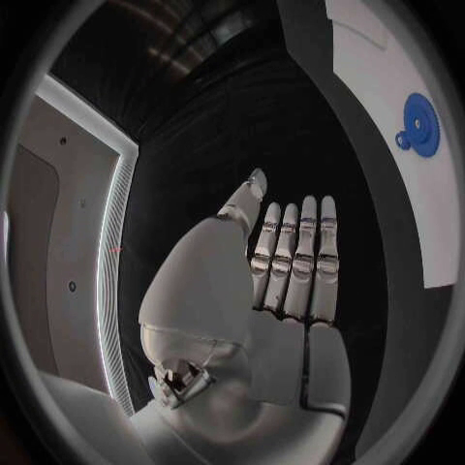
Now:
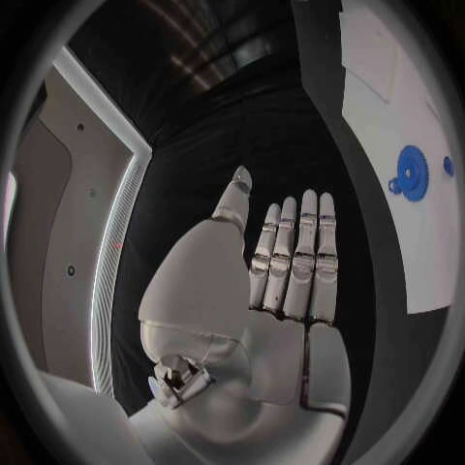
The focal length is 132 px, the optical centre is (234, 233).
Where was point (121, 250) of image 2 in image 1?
[119, 254]
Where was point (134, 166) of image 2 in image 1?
[121, 167]
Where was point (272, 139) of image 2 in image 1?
[261, 113]
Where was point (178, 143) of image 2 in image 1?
[164, 134]
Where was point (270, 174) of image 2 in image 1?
[262, 149]
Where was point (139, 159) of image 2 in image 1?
[125, 159]
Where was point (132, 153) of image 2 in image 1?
[118, 154]
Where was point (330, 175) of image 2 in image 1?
[326, 143]
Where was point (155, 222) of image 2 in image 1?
[149, 219]
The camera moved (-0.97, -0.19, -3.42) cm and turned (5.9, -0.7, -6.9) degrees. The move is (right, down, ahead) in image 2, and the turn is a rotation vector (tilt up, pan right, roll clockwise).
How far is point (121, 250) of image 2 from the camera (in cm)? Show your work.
Same point in image 1: (119, 254)
Lens distortion: too large to triangulate
Depth by eye ≈ 127.0 cm
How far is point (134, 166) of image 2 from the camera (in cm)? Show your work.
Same point in image 1: (121, 167)
Lens distortion: too large to triangulate
Depth by eye ≈ 137.4 cm
